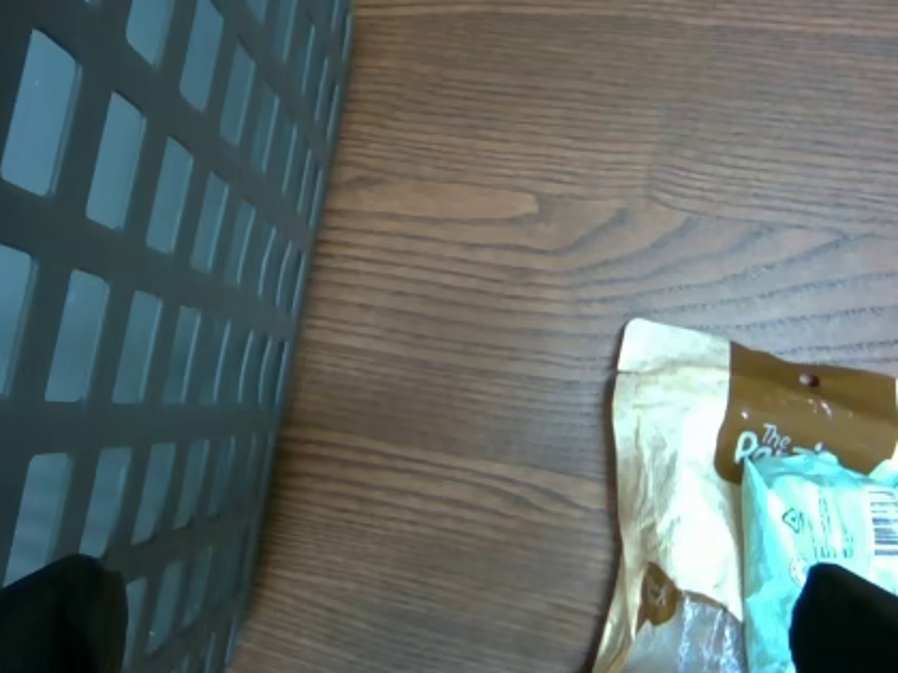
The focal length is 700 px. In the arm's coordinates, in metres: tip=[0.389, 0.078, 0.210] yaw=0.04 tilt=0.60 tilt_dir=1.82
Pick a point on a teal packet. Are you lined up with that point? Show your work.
Teal packet: at (830, 513)
Where the gripper would land if it went straight down: (510, 489)
Offset right in the picture ≈ 0.116 m
Offset up in the picture ≈ -0.004 m
Picture right, in the arm's axes = (cos(yaw), sin(yaw)) = (cos(0.04), sin(0.04)) = (0.999, 0.040)
Picture up, in the arm's axes = (-sin(yaw), cos(yaw)) = (-0.040, 0.999)
Move = offset right * picture right + offset up * picture up = 0.116 * (0.999, 0.040) + (-0.004) * (-0.040, 0.999) = (0.116, 0.001) m
Goal = tip + move = (0.389, 0.078) + (0.116, 0.001) = (0.505, 0.079) m
Distance to move = sqrt(0.116^2 + 0.001^2) = 0.116 m
Lined up (within 0.02 m)? 0.116 >= 0.02, so no
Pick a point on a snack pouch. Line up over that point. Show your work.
Snack pouch: at (721, 407)
Where the gripper would land if it went straight down: (510, 489)
Offset right in the picture ≈ 0.084 m
Offset up in the picture ≈ 0.035 m
Picture right, in the arm's axes = (cos(yaw), sin(yaw)) = (cos(0.04), sin(0.04)) = (0.999, 0.040)
Picture up, in the arm's axes = (-sin(yaw), cos(yaw)) = (-0.040, 0.999)
Move = offset right * picture right + offset up * picture up = 0.084 * (0.999, 0.040) + 0.035 * (-0.040, 0.999) = (0.083, 0.038) m
Goal = tip + move = (0.389, 0.078) + (0.083, 0.038) = (0.472, 0.116) m
Distance to move = sqrt(0.083^2 + 0.038^2) = 0.091 m
Lined up before moving (within 0.02 m)? 0.091 >= 0.02, so no
